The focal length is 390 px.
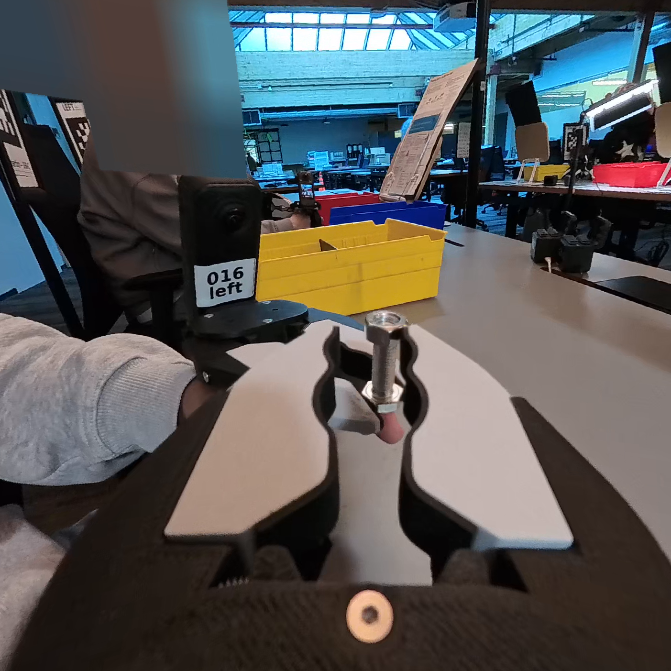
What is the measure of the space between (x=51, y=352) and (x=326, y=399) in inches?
12.60

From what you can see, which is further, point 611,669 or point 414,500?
point 414,500

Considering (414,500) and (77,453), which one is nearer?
(414,500)

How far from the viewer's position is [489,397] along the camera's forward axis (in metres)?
0.092

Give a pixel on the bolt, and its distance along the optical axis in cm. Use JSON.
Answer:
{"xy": [385, 358], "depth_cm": 15.4}

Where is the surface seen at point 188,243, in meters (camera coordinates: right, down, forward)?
(-0.083, -0.053, 0.236)

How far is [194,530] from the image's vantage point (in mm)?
66

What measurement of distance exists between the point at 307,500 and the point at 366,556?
18.4 cm

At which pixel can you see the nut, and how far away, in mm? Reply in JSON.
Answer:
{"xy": [382, 394], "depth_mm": 162}

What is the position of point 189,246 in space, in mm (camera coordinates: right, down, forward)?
(-82, -51, 236)

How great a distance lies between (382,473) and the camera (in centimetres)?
28.1

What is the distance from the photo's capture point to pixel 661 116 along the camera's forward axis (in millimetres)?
1602

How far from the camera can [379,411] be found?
162 mm

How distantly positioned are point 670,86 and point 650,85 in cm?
19.5

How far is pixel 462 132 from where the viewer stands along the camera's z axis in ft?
11.943

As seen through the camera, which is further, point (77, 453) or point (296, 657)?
point (77, 453)

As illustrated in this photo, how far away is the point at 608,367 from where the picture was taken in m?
0.372

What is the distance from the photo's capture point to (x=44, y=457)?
31.8 centimetres

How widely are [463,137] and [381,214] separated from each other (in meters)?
3.276
